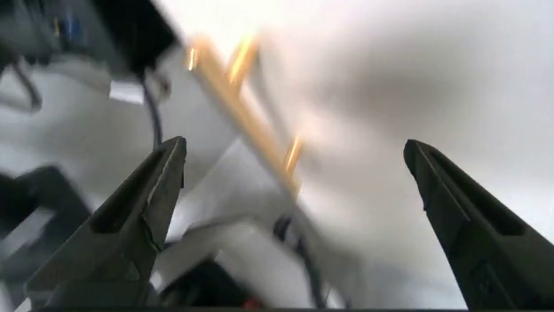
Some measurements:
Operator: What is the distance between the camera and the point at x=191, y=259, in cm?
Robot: The depth is 75.0 cm.
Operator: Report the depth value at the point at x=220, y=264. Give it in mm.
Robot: The camera is 721 mm from the point at x=220, y=264.
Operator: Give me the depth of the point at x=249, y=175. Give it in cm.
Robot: 89.3 cm or so.
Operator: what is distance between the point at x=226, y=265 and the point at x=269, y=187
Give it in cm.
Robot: About 24.7 cm apart.
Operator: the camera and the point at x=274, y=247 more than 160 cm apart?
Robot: No
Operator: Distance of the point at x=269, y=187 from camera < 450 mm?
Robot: No
